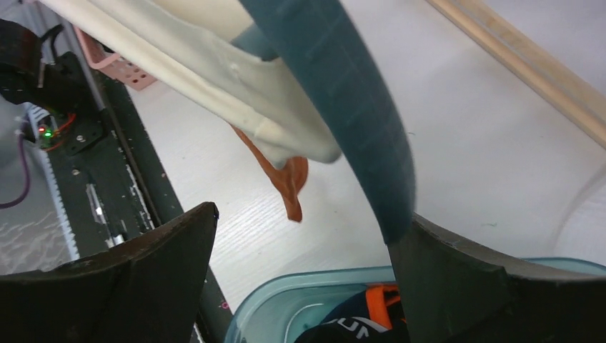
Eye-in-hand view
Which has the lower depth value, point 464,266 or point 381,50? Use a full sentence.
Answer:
Between point 464,266 and point 381,50, the one closer to the camera is point 464,266.
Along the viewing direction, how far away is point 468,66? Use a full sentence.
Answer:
In this image, the depth of point 468,66 is roughly 39.9 cm.
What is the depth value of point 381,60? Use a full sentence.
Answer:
Point 381,60 lies at roughly 42.5 cm from the camera.
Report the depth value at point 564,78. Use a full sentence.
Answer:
The z-distance from the camera to point 564,78 is 34.2 cm.
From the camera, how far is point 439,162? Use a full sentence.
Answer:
In this image, the depth of point 439,162 is roughly 37.3 cm.
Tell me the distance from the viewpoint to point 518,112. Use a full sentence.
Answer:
The camera sees point 518,112 at a depth of 37.1 cm.
